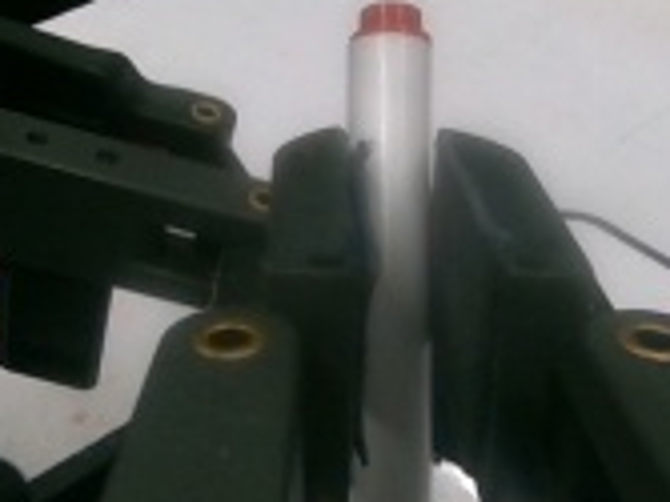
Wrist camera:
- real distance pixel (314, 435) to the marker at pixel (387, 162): 3.2 centimeters.
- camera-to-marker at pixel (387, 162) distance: 9.5 centimeters.
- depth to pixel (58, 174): 10.7 centimeters.
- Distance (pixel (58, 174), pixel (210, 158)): 2.8 centimeters.
